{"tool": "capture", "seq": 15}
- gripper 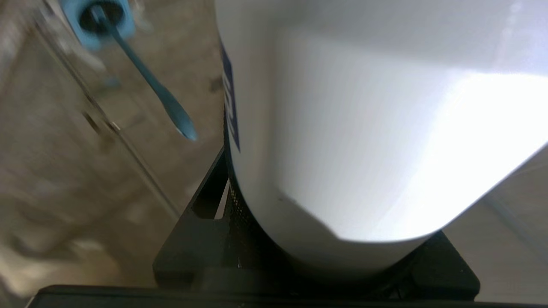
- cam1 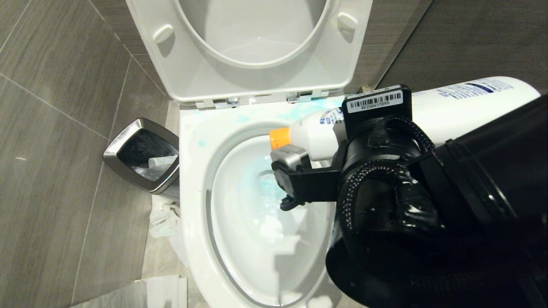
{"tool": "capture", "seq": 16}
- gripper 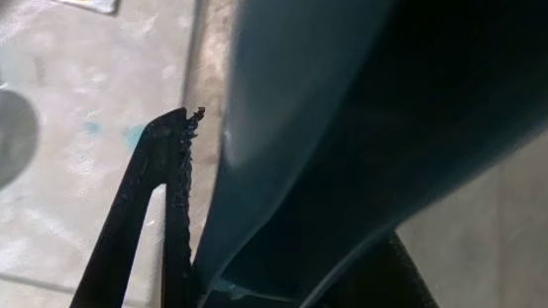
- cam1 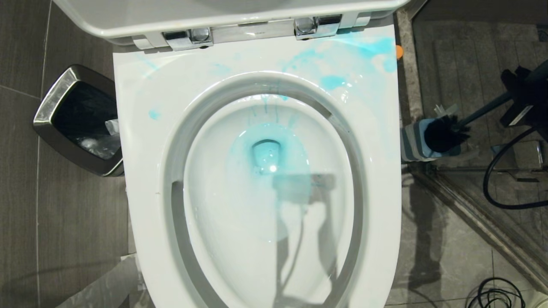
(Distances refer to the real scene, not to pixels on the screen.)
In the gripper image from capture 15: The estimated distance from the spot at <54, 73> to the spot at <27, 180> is 222 millimeters.
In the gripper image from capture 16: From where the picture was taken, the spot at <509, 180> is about 633 millimeters away.
